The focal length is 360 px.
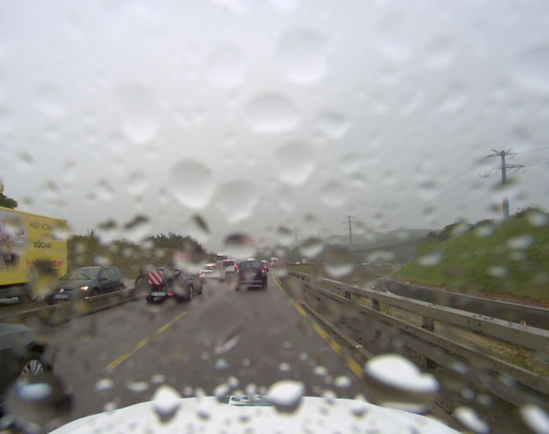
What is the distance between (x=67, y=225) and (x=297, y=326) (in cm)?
1404

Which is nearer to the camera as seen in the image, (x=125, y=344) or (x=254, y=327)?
(x=254, y=327)

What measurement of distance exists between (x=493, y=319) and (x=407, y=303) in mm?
1701

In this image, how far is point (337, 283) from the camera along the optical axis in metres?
9.26

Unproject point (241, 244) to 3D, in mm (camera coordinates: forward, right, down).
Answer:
(18592, -1830, 1433)

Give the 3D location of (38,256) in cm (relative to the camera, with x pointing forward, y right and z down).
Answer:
(1437, -1015, 161)

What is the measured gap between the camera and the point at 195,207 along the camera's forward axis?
13.0 m

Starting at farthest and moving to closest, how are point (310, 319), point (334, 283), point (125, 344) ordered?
1. point (125, 344)
2. point (334, 283)
3. point (310, 319)

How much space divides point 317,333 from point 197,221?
7.04 metres

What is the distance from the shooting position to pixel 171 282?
12344 millimetres

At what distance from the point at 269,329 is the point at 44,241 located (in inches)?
491

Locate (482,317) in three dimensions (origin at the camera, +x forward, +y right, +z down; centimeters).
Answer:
(361, 201, 99)

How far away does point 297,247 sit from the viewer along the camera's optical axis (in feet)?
80.0

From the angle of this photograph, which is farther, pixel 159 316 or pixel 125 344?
pixel 125 344

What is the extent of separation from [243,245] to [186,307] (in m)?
6.62

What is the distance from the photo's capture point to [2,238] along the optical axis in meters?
12.3

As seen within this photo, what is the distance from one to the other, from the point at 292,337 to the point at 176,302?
22.0 feet

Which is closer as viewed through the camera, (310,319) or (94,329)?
(310,319)

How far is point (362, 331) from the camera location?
7011 millimetres

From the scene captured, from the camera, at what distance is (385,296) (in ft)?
19.6

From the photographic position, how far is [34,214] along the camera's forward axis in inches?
562

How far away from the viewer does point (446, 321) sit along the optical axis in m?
4.13

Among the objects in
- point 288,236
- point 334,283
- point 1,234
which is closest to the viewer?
point 334,283
